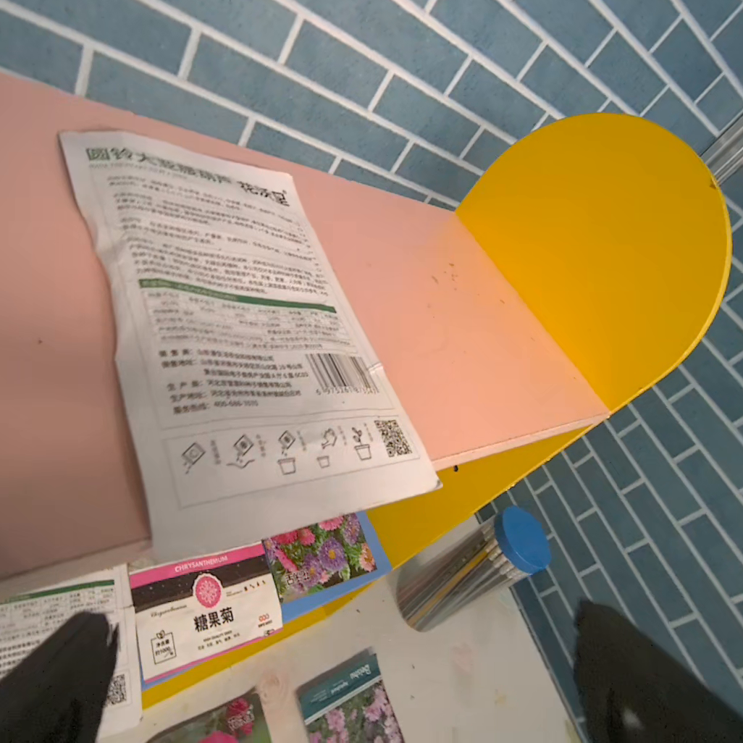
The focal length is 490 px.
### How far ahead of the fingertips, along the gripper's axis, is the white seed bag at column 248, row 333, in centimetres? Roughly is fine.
around 11 cm

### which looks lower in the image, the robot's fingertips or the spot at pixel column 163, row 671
the spot at pixel column 163, row 671

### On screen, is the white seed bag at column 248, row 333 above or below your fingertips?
above

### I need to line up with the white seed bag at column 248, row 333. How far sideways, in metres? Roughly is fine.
0.04 m to the left

